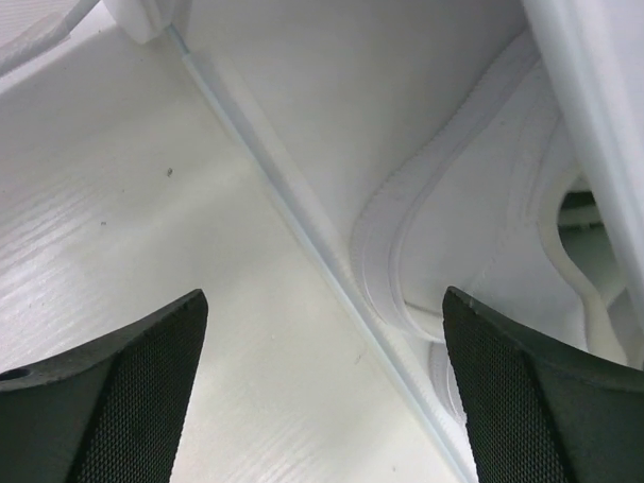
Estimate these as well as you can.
the spot at pixel [100, 124] camera depth = 17 centimeters.
closest between the white sneaker at pixel [479, 234] and the spot at pixel [459, 462] = The white sneaker at pixel [479, 234].
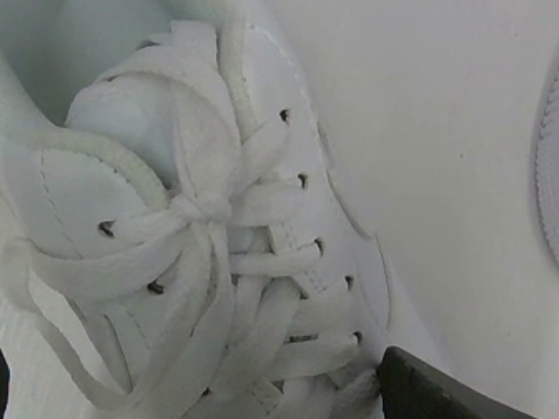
the laced white sneaker at pixel [203, 258] camera depth = 11 centimeters.
closest between the spot at pixel [330, 108] and the spot at pixel [90, 130] = The spot at pixel [90, 130].
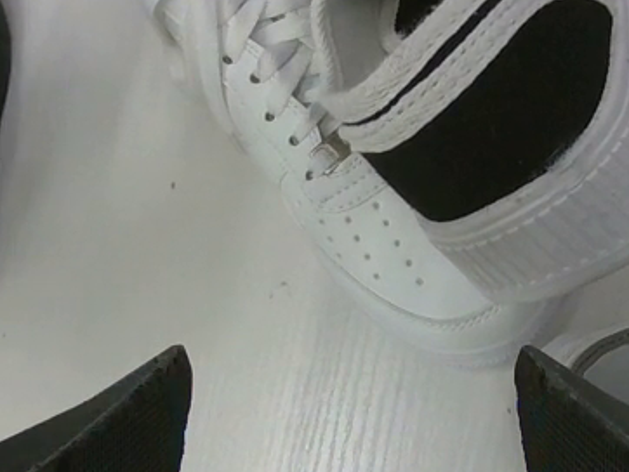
the black-and-white sneaker at pixel [518, 94] camera depth = 15 centimeters.
closest between the spot at pixel [131, 56] and the spot at pixel [150, 379] = The spot at pixel [150, 379].
